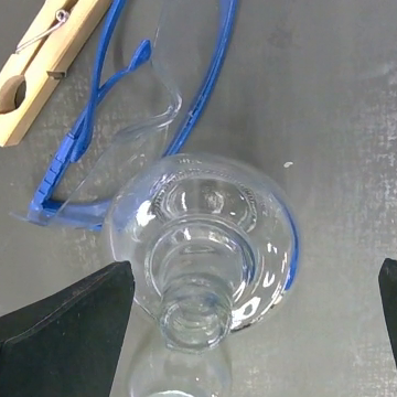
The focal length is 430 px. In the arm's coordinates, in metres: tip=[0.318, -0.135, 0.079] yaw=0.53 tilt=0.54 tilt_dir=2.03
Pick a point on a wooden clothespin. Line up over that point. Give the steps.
Wooden clothespin: at (47, 44)
Where the gripper would land: (253, 262)
Gap right in the image ≈ -0.078 m
Gap up in the image ≈ 0.076 m
Image right, in the arm's axes = (cos(yaw), sin(yaw)) = (cos(0.53), sin(0.53)) = (0.863, 0.506)
Image up, in the arm's axes = (-sin(yaw), cos(yaw)) = (-0.506, 0.863)
Move = gap right · image right + gap up · image up = -0.078 · (0.863, 0.506) + 0.076 · (-0.506, 0.863) = (-0.106, 0.026) m
New position = tip + move = (0.318, -0.135) + (-0.106, 0.026) = (0.212, -0.109) m
Distance to move = √((-0.106)² + 0.026²) = 0.109 m
Lined up before the move (within 0.02 m)? 0.109 ≥ 0.02, so no
